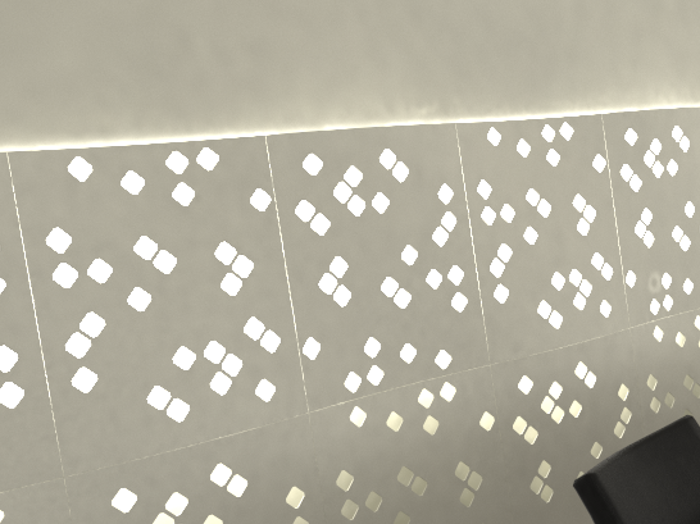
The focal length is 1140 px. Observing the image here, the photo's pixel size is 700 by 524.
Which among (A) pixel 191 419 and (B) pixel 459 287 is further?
(B) pixel 459 287

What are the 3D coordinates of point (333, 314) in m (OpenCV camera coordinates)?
(-0.04, 0.13, 2.74)

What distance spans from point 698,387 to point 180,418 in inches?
74.3

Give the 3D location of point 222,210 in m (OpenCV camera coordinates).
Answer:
(-0.28, -0.11, 2.59)

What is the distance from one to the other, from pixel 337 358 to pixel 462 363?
0.40 metres

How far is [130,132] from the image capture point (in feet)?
8.30

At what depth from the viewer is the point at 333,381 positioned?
108 inches

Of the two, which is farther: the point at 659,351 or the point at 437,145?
the point at 659,351

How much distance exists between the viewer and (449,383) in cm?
296

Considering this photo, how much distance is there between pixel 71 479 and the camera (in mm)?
2325

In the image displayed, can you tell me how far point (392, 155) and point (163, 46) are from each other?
67cm

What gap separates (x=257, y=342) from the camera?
2.60m

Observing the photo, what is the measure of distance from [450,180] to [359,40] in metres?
0.42

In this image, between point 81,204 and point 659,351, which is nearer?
point 81,204

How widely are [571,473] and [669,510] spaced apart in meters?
1.45

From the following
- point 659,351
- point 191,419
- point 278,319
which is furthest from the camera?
point 659,351

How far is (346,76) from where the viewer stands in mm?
2891

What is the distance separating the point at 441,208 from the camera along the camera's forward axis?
2960 mm

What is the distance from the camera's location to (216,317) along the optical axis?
8.35 ft

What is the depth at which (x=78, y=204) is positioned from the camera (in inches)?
94.3

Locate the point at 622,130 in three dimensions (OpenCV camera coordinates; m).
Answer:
(0.83, -0.40, 3.41)

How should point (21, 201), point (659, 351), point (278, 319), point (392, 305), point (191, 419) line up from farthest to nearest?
point (659, 351) → point (392, 305) → point (278, 319) → point (191, 419) → point (21, 201)

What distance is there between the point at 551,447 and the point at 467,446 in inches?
12.4
